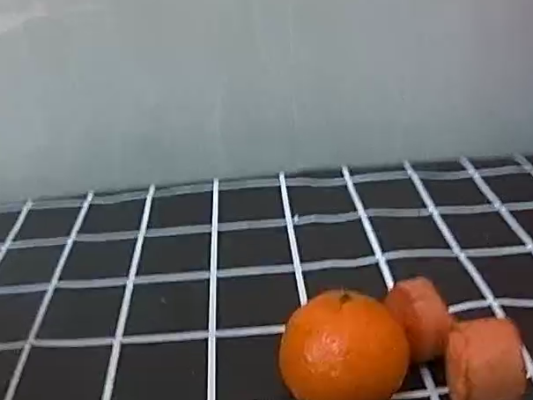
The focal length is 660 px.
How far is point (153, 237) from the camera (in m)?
0.339
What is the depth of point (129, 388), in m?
0.237
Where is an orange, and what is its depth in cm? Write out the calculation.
Position in the image: (344, 351)
Edges: (284, 332), (405, 376)
Size in the image = sqrt((405 - 284)**2 + (376 - 332)**2) = 129 px
Real size ~ 4.2 cm
Distance from the camera = focal length * real size / size in the image = 660 * 4.2 / 129 = 21.5 cm
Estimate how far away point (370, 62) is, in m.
0.414
